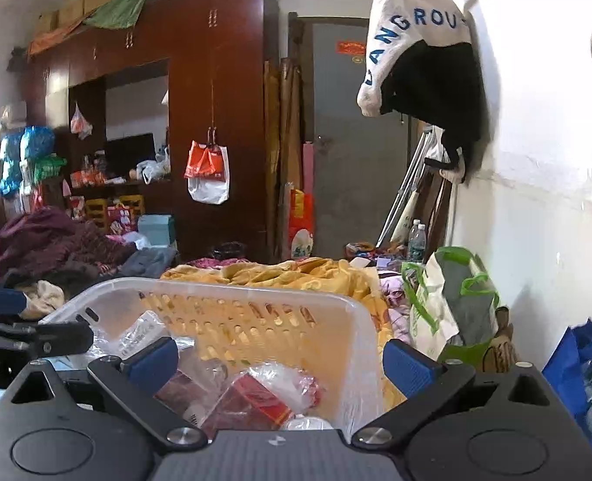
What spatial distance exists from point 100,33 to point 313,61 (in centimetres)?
194.1

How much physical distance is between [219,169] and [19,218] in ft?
4.720

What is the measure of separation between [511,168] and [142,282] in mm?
1000

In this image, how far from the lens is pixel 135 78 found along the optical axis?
2.496 meters

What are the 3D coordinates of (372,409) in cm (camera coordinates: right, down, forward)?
(4.3, 9.2, 15.7)

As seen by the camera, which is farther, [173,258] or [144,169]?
[144,169]

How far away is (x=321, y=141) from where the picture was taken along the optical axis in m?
2.492

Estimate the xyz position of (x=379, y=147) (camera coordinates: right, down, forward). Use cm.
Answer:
(66.2, -74.6, 245.3)

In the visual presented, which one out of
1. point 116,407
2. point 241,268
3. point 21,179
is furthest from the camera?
point 21,179

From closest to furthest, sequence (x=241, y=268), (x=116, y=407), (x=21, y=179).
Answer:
(x=116, y=407), (x=241, y=268), (x=21, y=179)

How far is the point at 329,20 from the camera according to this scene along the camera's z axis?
2288 mm

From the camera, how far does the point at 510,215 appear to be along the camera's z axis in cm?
83.1

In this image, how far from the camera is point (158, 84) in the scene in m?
2.591

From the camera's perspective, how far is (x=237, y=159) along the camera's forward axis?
2299mm

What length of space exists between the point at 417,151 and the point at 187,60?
5.838ft

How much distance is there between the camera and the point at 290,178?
2.574 meters

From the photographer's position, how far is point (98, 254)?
131.8 cm

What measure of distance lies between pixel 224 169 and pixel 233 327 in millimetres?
2099

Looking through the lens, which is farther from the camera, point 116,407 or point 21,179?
point 21,179

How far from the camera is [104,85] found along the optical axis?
8.422 feet

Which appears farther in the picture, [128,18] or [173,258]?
[128,18]

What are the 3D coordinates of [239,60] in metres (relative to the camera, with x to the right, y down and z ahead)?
(-0.394, -1.319, 2.074)

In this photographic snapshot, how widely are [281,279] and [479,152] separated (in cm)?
89.2
